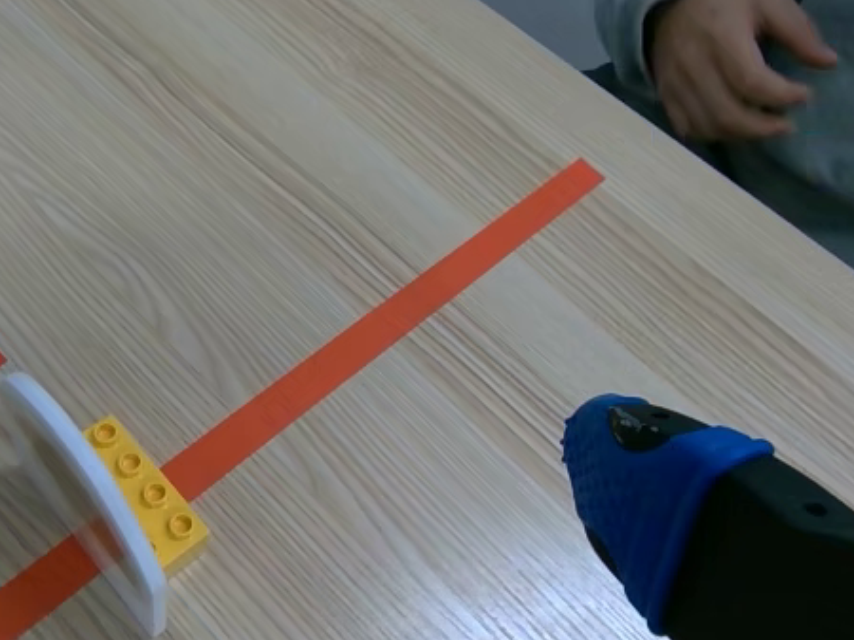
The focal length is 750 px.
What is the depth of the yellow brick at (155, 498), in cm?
29.7
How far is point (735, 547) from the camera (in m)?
0.081
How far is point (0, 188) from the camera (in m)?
0.371
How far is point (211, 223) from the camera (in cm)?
37.6
